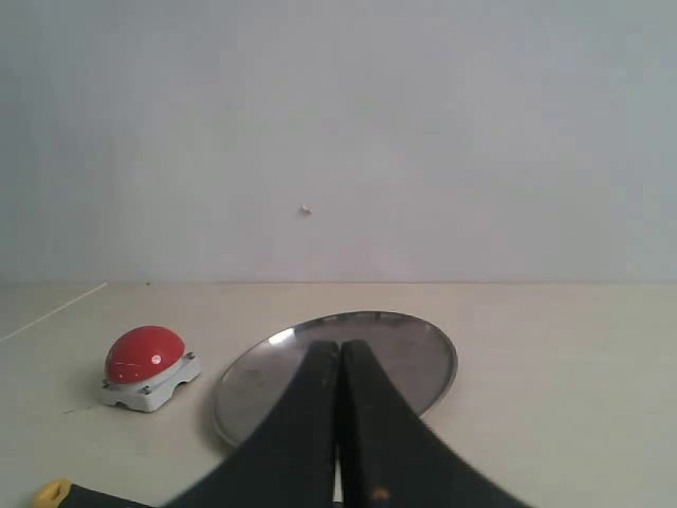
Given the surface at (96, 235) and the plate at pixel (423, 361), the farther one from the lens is the surface at (96, 235).
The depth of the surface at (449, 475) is 0.068 m.
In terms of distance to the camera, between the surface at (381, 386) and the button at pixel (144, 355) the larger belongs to the button at pixel (144, 355).
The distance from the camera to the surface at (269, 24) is 0.699 m.
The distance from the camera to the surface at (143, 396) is 0.574 m.
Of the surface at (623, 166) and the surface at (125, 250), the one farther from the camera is the surface at (125, 250).
